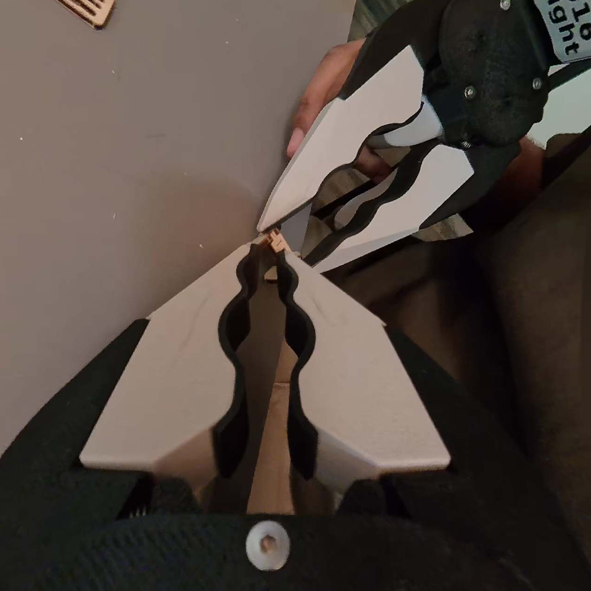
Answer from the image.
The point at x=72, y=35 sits 14 centimetres from the camera.
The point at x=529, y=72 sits 19 centimetres from the camera.
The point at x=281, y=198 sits 16 centimetres from the camera.
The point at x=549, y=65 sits 19 centimetres from the camera.
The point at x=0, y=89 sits 11 centimetres from the camera.
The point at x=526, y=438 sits 18 centimetres from the camera.
